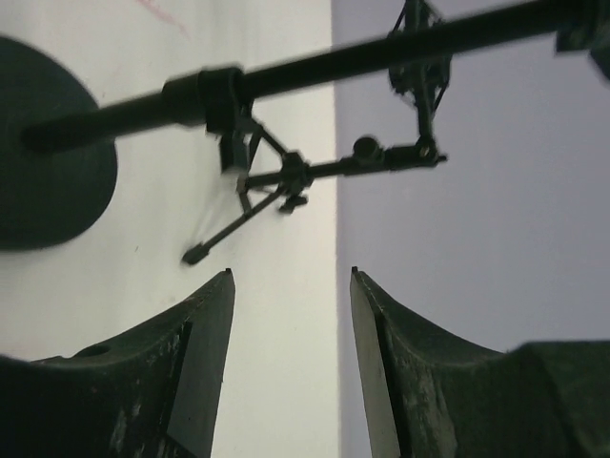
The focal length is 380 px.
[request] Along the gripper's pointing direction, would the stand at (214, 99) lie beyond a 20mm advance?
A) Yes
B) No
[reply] A) Yes
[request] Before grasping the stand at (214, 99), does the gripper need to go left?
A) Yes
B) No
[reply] A) Yes
